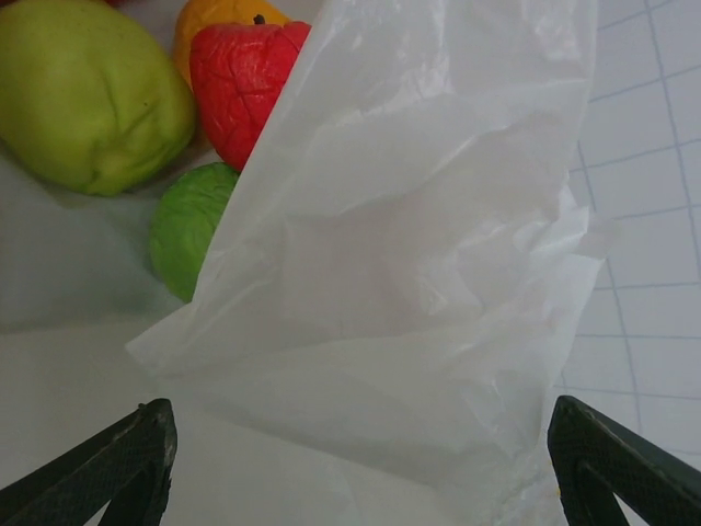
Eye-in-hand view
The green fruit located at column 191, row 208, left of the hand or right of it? left
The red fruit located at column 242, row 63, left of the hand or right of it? left
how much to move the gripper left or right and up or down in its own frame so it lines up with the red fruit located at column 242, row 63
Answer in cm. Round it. 4 to the left / 7 up
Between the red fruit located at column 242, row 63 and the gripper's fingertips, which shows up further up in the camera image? The red fruit located at column 242, row 63
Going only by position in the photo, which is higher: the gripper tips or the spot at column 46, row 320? The spot at column 46, row 320
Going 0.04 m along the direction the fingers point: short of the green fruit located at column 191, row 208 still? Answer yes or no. Yes
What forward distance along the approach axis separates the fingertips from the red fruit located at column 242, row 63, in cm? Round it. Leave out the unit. 10
